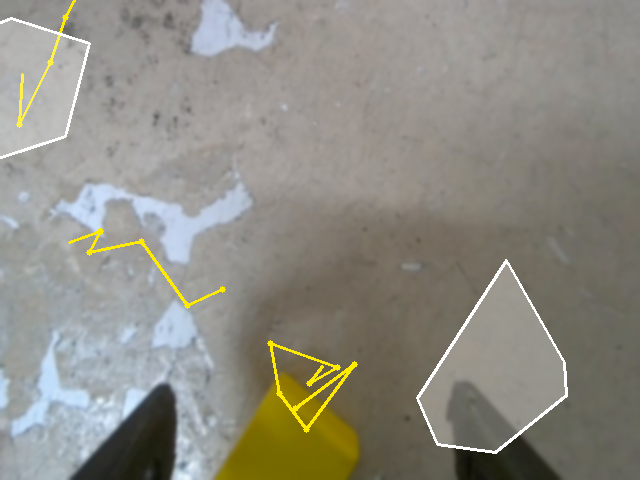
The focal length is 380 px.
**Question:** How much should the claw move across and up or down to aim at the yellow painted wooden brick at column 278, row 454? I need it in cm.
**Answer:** Left by 0.8 centimeters; down by 1.8 centimeters.

